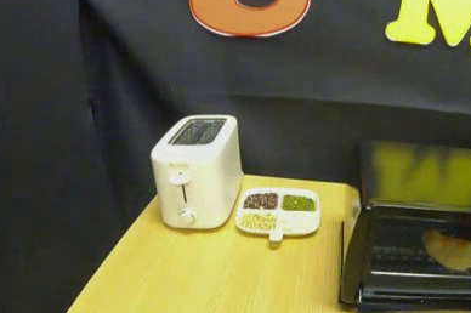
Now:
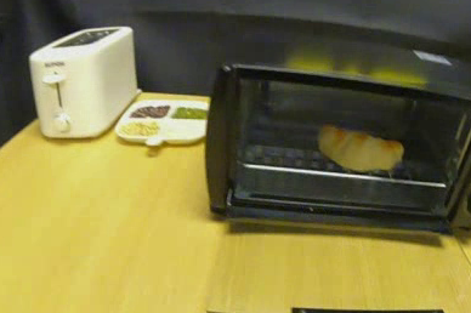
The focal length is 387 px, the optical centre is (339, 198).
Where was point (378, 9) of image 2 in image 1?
[455, 92]
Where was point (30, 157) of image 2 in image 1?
[159, 245]
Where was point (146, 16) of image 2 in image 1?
[241, 99]
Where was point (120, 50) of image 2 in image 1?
[231, 144]
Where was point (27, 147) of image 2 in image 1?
[152, 235]
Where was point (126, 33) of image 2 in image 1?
[232, 124]
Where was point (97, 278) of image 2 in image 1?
out of view
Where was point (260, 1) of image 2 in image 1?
[349, 88]
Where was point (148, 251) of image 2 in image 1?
out of view
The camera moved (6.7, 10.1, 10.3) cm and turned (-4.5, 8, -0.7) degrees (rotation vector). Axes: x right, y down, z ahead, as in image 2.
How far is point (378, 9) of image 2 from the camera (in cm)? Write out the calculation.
Same point in image 1: (455, 92)
Lens distortion: too large to triangulate
Depth by eye: about 65.4 cm
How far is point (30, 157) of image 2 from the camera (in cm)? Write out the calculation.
Same point in image 1: (159, 245)
Lens distortion: too large to triangulate
Depth by eye: about 42.5 cm
